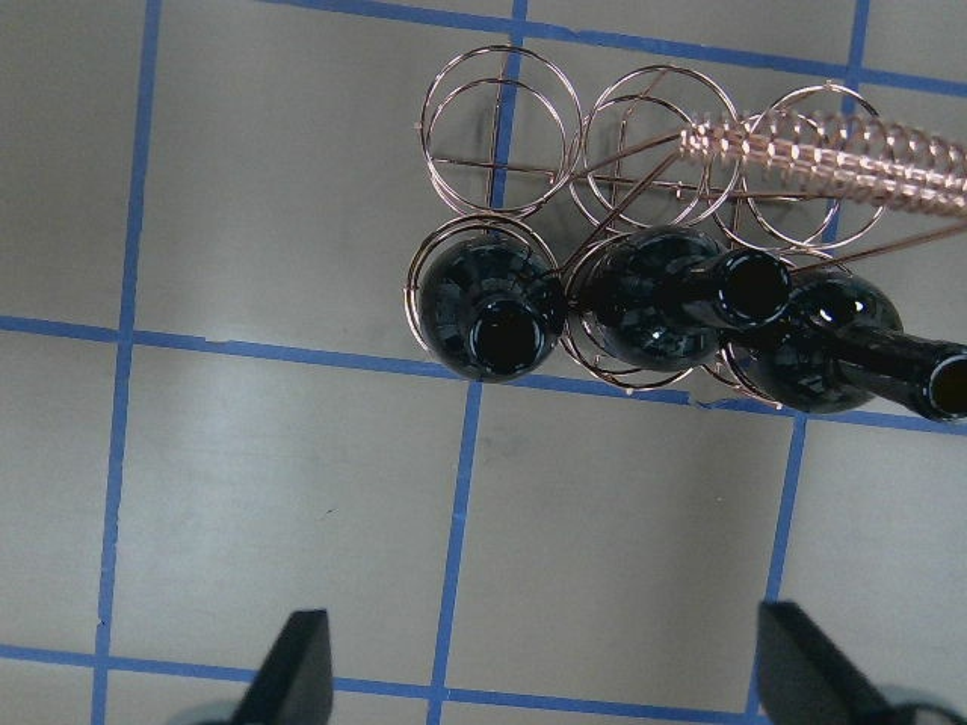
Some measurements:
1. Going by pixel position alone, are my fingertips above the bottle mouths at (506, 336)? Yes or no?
No.
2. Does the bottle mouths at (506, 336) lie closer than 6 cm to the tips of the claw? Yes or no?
No.
